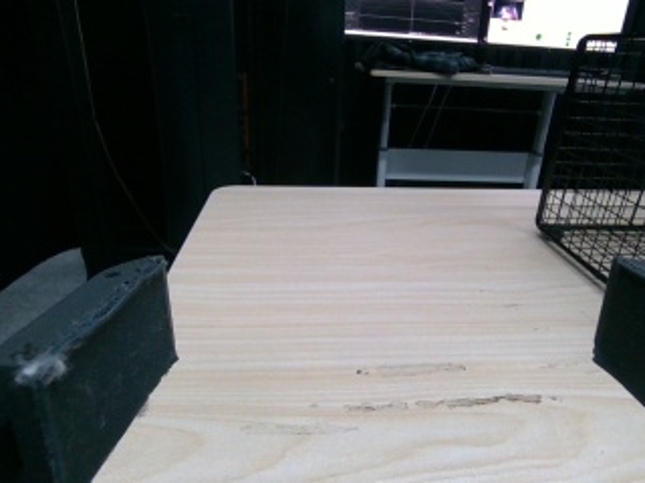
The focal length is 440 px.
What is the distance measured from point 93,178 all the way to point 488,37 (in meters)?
1.757

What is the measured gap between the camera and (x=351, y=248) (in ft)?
1.186

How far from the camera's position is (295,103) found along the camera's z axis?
1657 mm

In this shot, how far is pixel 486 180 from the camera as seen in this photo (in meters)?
1.978

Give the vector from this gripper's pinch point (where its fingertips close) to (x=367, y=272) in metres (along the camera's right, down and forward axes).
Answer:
(0.018, 0.016, 0.210)

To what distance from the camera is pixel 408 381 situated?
21.7 cm

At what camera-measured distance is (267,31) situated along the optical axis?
5.166ft

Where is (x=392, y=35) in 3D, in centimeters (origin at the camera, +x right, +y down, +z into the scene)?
(31.7, -93.8, 196.6)

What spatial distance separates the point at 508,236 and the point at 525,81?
1.615 meters

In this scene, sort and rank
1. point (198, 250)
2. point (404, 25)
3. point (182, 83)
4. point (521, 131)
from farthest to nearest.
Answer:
1. point (521, 131)
2. point (404, 25)
3. point (182, 83)
4. point (198, 250)

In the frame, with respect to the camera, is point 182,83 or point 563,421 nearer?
point 563,421

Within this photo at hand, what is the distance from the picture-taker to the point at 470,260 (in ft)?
1.132

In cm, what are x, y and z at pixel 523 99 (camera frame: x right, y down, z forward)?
(98.6, -69.9, 209.3)

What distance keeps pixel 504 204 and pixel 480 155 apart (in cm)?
160.3

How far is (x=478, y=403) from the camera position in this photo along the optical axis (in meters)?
0.204

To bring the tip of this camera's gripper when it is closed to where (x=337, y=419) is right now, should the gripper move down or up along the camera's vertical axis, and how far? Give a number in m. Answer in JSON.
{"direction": "down", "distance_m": 0.072}

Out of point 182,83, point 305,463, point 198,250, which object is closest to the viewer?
point 305,463

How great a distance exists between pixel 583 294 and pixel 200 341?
25.8 centimetres

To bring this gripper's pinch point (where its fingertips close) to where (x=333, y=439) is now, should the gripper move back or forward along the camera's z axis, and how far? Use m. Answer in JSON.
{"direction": "forward", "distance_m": 0.071}

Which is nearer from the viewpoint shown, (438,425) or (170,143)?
(438,425)

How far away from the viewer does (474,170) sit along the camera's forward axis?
1.963 metres

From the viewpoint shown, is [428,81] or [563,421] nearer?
[563,421]

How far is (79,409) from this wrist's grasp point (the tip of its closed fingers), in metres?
0.073

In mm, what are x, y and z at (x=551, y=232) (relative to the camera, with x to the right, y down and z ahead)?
(206, -8, 383)

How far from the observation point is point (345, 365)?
0.749 ft

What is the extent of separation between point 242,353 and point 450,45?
210.7cm

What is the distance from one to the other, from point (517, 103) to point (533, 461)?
88.86 inches
